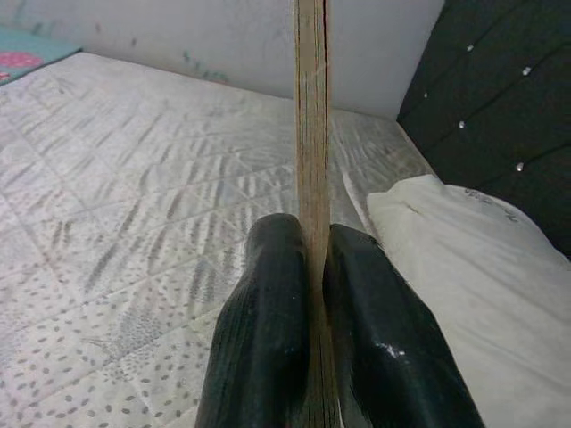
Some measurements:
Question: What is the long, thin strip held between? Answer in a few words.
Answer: Between the two gripper fingers

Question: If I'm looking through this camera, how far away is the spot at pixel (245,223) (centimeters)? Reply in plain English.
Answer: The spot at pixel (245,223) appears at a camera distance of 70.3 centimeters.

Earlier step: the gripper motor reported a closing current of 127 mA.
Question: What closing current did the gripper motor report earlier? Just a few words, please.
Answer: 127 mA

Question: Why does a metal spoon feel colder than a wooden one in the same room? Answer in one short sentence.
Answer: Metal conducts heat away from your hand faster than wood does.

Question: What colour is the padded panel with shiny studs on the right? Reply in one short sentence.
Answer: The padded panel is black.

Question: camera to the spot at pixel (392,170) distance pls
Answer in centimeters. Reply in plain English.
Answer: The distance from the camera to the spot at pixel (392,170) is 105.4 centimeters.

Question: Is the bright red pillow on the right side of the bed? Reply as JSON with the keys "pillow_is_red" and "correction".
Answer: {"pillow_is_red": false, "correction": "The pillow on the right is white, not bright red."}

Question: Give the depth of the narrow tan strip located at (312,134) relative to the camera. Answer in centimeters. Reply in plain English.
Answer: The picture puts the narrow tan strip located at (312,134) at a depth of 9.0 centimeters.

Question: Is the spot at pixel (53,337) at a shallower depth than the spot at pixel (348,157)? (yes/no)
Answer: yes

